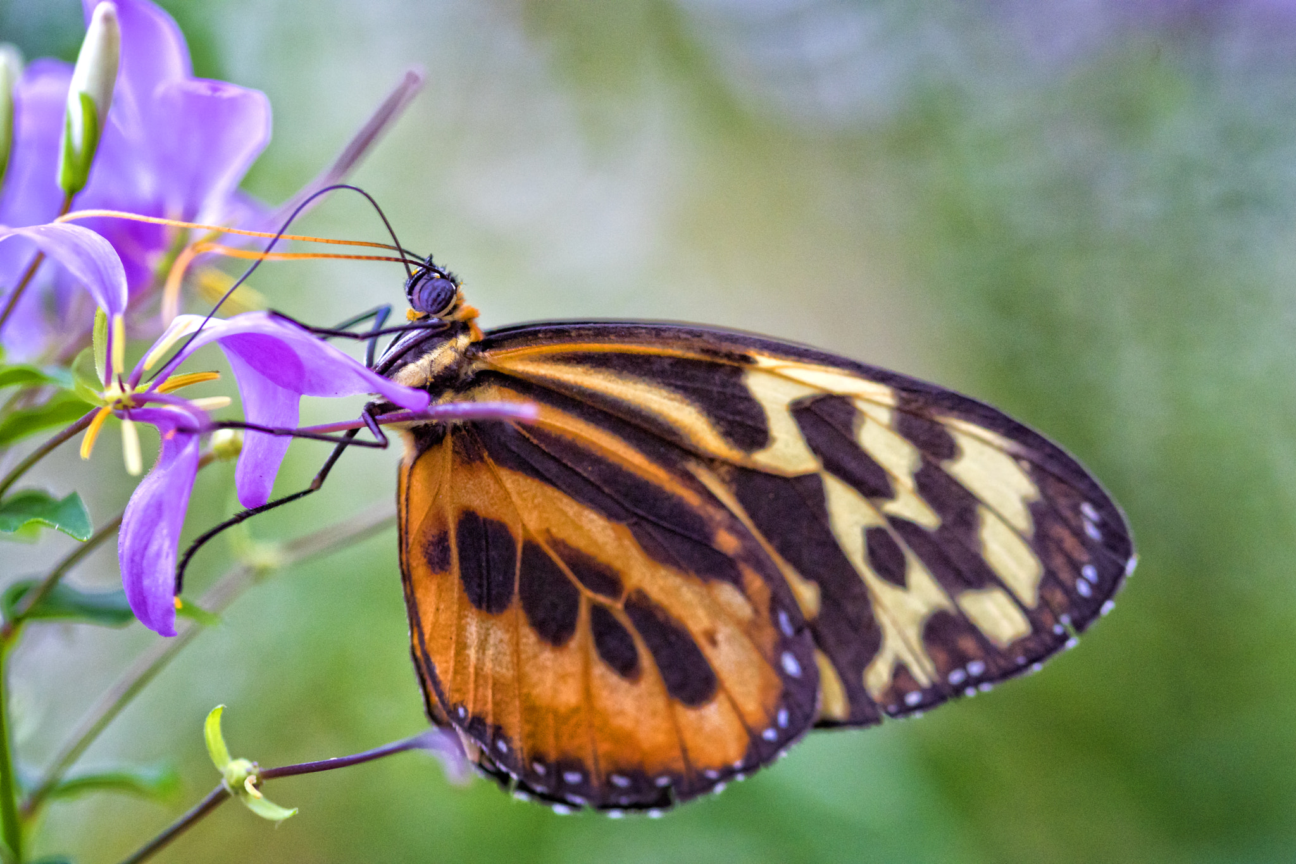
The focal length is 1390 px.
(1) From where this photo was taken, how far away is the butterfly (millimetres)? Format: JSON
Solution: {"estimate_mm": 79}
